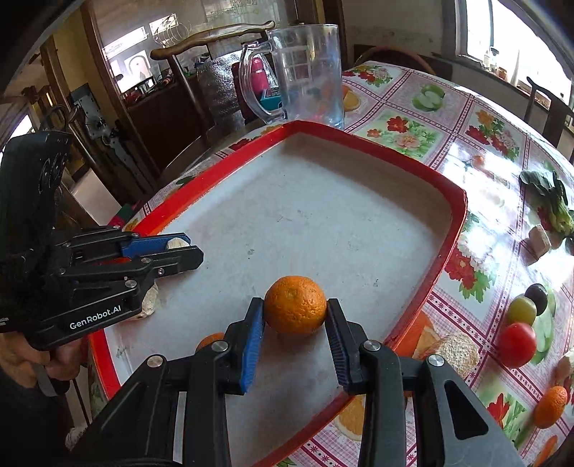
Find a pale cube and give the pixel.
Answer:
[540, 238]

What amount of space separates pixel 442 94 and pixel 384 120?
0.454 ft

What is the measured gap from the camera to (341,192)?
18.8 cm

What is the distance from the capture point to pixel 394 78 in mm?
273

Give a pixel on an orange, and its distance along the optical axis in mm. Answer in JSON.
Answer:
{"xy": [295, 305], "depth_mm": 106}

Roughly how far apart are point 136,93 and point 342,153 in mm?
1242

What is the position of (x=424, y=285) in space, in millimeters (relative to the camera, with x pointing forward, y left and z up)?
(120, -83, -24)

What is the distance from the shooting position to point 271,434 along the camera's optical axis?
9.3cm

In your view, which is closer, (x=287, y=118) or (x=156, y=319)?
(x=156, y=319)

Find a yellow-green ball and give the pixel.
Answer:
(522, 309)

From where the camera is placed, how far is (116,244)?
0.134 metres

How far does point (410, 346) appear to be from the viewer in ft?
0.370

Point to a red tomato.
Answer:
(517, 343)

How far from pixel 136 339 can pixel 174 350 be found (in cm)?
4.4

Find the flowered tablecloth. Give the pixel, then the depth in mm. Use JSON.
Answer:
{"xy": [430, 119], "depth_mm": 237}

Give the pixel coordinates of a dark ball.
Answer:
(538, 294)

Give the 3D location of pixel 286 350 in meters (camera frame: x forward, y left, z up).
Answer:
(0.124, 0.004, -0.063)

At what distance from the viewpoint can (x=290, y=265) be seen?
15.6cm

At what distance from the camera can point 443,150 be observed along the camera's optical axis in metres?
0.211

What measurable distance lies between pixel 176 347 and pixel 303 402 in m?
0.095

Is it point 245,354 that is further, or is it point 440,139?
point 440,139

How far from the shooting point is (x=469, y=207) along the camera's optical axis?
0.534 ft

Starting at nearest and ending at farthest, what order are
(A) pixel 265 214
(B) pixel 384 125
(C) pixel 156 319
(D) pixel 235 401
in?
(D) pixel 235 401 → (C) pixel 156 319 → (A) pixel 265 214 → (B) pixel 384 125
